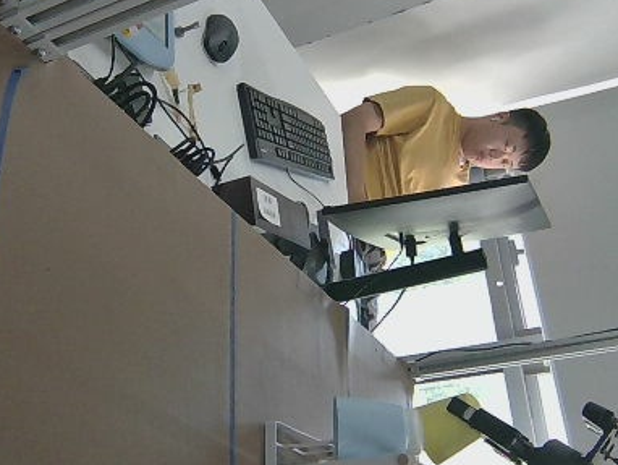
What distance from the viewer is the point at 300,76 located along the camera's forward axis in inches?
68.13

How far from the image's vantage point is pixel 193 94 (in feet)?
3.862

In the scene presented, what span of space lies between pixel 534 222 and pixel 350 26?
1295mm

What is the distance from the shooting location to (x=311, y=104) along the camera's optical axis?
1.769m

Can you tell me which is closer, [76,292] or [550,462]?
[76,292]

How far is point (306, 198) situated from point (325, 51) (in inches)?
46.29

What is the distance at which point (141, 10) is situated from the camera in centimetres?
60.5

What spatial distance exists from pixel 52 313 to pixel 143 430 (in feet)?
0.504

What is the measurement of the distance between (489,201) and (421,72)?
166.6cm

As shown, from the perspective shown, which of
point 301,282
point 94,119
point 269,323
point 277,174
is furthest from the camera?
point 277,174

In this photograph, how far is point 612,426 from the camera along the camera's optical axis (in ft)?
2.835

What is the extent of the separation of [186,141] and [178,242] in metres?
0.176

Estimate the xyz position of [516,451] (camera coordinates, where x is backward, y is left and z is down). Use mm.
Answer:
(-900, -239, 252)

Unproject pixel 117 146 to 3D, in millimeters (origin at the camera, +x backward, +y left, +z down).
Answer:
(-748, 194, -87)

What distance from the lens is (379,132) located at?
7.873ft

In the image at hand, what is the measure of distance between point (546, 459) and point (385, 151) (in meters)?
1.659

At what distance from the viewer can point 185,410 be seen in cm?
75.9

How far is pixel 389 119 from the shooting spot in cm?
238.0

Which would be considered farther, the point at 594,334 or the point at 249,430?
the point at 594,334

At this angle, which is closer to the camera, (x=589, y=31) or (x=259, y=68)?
(x=259, y=68)

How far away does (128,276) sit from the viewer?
71.8 cm

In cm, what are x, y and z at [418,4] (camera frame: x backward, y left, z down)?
(-242.1, -34.6, -72.8)

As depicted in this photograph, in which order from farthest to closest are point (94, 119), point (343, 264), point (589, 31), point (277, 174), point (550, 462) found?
point (589, 31)
point (343, 264)
point (277, 174)
point (550, 462)
point (94, 119)
